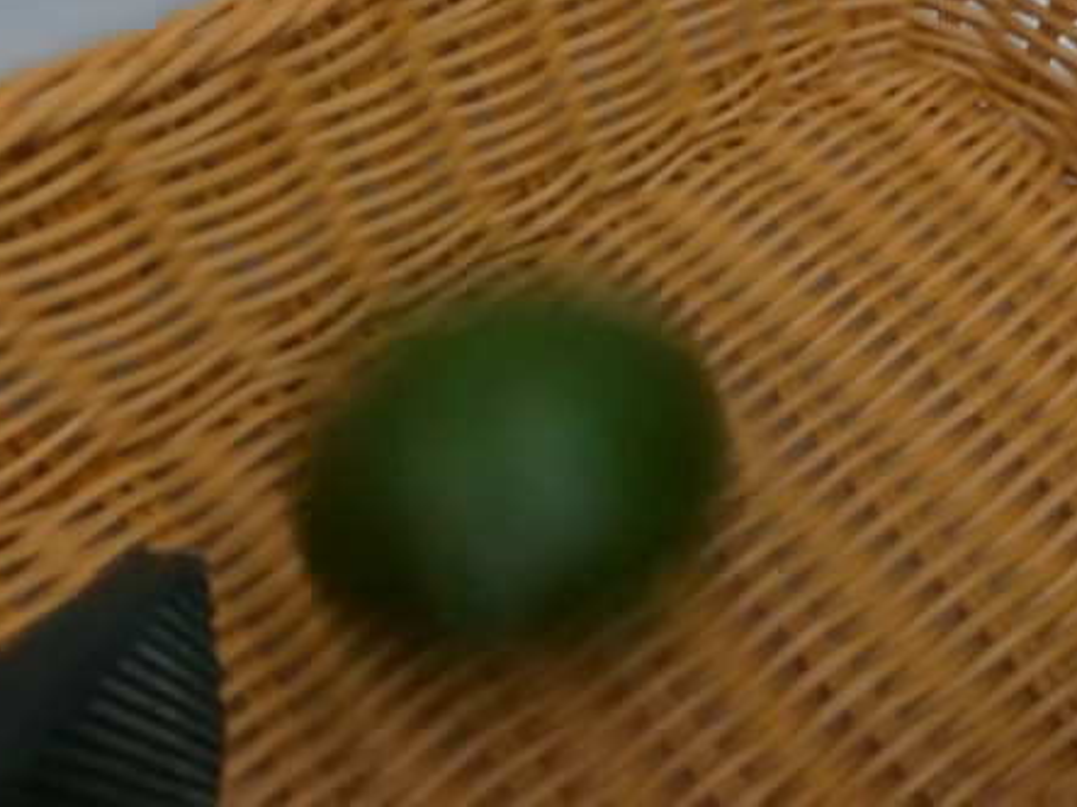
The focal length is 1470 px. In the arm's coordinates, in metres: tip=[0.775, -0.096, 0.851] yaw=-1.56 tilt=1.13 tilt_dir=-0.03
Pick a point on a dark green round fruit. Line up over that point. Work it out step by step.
Dark green round fruit: at (528, 455)
Where the gripper would land: below the picture
Gap right in the picture: about -0.012 m
Gap up in the picture: about 0.049 m
Picture right, in the arm's axes = (cos(yaw), sin(yaw)) = (cos(-1.56), sin(-1.56)) = (0.011, -1.000)
Picture up, in the arm's axes = (-sin(yaw), cos(yaw)) = (1.000, 0.011)
Move = gap right * picture right + gap up * picture up = -0.012 * (0.011, -1.000) + 0.049 * (1.000, 0.011) = (0.049, 0.013) m
Target = tip + move = (0.775, -0.096) + (0.049, 0.013) = (0.824, -0.083) m
Distance to move = sqrt(0.049^2 + 0.013^2) = 0.051 m
Lined up before moving (within 0.02 m)? 0.051 >= 0.02, so no
